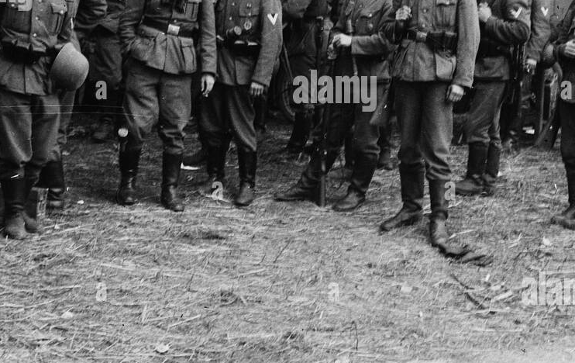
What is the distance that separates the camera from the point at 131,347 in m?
5.21

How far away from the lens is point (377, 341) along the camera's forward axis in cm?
538

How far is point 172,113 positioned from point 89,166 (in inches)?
71.9

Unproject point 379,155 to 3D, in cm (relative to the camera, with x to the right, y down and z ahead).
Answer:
(82, -23, 946)

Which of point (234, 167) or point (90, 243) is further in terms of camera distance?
point (234, 167)

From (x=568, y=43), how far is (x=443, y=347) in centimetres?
324

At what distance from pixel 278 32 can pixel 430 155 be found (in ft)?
5.67

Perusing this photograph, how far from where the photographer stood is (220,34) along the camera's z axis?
8.22 metres

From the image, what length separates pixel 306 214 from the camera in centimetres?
813

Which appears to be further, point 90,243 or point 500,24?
point 500,24

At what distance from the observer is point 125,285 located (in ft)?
20.4

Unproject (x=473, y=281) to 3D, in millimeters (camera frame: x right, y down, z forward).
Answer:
(1145, 616, 6499)

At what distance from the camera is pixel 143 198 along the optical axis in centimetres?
839

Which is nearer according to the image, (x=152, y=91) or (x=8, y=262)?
(x=8, y=262)

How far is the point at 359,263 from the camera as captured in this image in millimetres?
6830

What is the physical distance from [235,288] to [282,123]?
5937 millimetres

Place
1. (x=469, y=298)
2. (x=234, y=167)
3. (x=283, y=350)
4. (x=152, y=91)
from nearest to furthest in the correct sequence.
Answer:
(x=283, y=350) < (x=469, y=298) < (x=152, y=91) < (x=234, y=167)

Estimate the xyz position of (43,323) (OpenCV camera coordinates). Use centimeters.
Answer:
(-125, 72, 551)

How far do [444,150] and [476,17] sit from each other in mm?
938

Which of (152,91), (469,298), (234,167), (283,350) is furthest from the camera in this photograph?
(234,167)

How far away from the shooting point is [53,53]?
696 cm

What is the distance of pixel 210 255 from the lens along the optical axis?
6.91m

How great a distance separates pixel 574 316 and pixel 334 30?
129 inches
